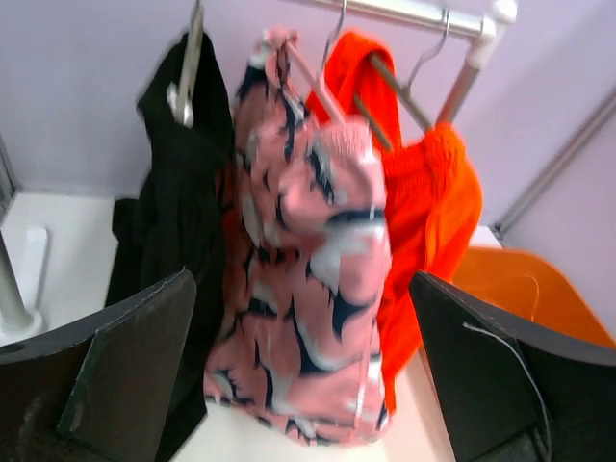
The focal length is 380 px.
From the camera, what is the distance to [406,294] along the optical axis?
15.77 inches

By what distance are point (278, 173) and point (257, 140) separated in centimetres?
7.3

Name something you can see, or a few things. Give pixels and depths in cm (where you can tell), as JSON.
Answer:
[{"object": "hangers", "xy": [190, 67]}, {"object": "shorts", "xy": [290, 241], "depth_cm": 37.9}]

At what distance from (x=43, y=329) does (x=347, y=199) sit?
0.490m

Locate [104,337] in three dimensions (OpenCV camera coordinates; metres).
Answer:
(-0.046, 0.023, 0.083)

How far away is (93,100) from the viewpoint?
608 millimetres

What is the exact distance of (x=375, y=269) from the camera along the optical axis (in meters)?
0.297

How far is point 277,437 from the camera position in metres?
0.524

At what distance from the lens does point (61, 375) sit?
6.8 cm

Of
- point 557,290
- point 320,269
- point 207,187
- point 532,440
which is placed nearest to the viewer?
point 532,440

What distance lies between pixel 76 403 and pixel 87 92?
26.11 inches

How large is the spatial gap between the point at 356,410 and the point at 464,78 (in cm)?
38.4

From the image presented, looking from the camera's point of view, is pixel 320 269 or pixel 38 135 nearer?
pixel 320 269

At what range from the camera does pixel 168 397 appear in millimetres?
124

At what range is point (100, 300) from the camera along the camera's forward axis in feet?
1.944

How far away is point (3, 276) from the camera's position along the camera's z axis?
1.361ft

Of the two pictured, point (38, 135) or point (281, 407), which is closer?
point (281, 407)

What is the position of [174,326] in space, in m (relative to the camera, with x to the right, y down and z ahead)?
(-0.045, 0.031, 0.126)
